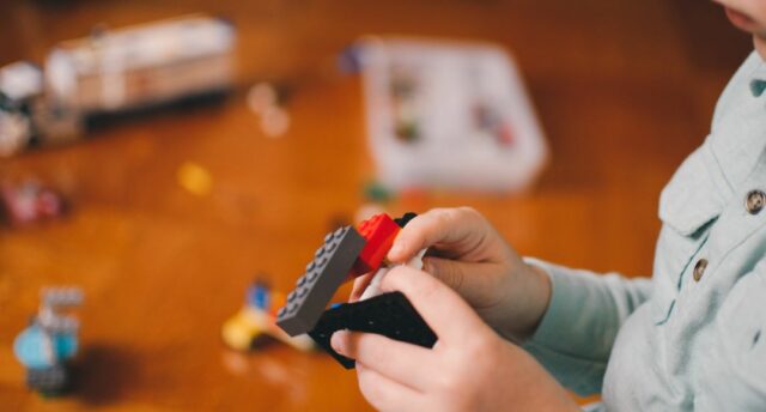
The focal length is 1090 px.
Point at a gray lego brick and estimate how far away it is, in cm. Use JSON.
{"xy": [320, 280], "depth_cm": 39.3}
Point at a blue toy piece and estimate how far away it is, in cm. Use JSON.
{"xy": [49, 343], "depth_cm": 58.4}
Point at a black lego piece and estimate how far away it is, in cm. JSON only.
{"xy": [374, 321], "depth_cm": 40.2}
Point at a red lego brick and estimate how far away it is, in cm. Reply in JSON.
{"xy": [375, 243], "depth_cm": 40.9}
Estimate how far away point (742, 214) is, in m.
0.41
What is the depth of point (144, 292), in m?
0.66
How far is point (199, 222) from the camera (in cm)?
72.0
